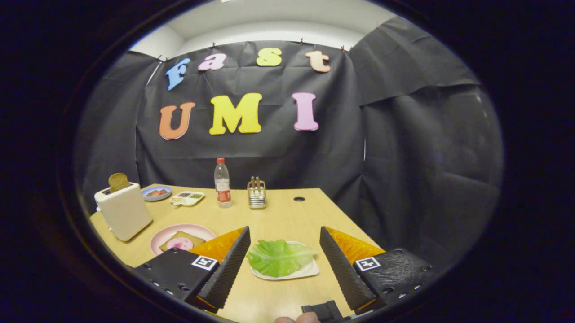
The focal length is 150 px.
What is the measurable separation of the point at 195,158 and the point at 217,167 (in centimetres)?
46.9

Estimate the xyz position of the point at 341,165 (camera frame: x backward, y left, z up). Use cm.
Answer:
(-98.1, -35.2, -1.4)

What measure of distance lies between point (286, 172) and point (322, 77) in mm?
851

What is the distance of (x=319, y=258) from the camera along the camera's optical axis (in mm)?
263

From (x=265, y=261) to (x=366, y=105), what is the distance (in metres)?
1.114

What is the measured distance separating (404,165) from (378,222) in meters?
0.464

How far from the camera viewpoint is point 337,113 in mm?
933

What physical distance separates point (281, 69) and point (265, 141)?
653 mm

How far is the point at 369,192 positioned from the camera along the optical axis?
88.2cm

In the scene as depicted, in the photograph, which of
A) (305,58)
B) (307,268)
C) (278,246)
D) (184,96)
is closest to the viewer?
(307,268)

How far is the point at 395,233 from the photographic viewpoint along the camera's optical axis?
577 mm

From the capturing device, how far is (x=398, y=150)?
2.102 feet

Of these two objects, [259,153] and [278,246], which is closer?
[278,246]

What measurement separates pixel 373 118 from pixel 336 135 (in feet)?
1.008

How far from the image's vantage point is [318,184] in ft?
3.300

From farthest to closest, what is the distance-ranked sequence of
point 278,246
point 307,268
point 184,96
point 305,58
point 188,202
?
point 305,58, point 184,96, point 188,202, point 278,246, point 307,268

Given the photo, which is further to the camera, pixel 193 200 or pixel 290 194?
pixel 290 194

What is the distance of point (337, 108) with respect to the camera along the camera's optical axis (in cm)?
92.8

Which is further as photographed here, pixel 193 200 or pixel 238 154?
pixel 238 154

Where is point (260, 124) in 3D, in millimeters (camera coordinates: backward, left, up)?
(-894, 204, 295)

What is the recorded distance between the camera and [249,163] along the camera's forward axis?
2.981ft

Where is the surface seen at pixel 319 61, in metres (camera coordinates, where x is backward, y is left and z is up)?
(-0.841, -0.218, 0.937)

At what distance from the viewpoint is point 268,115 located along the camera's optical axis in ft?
2.927
